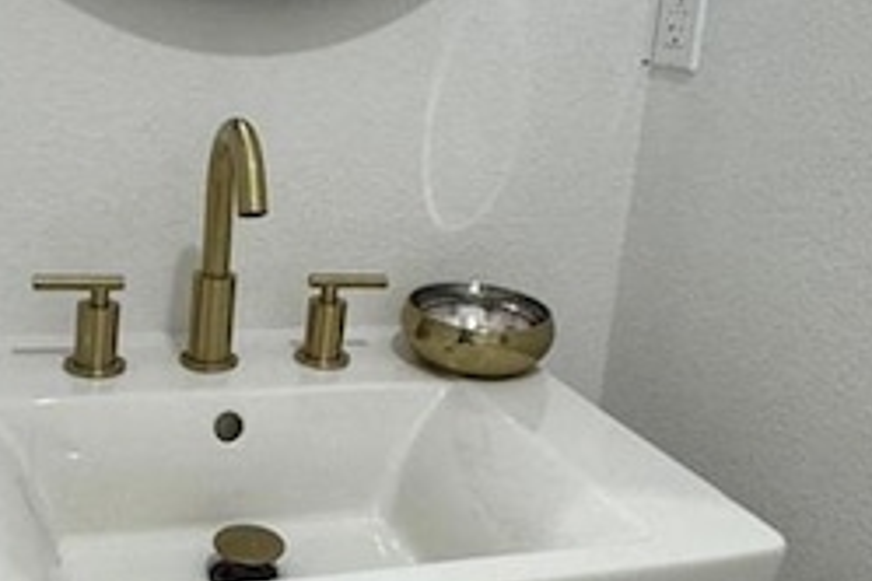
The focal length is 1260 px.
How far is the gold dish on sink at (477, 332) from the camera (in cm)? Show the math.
Edges: (399, 319), (555, 342)
True span ≈ 13.3 cm
Span in the image = √((555 − 399)² + (342 − 319)²) = 158 px
Depth = focal length × true span / span in the image = 1260 × 13.3 / 158 = 106.1 cm
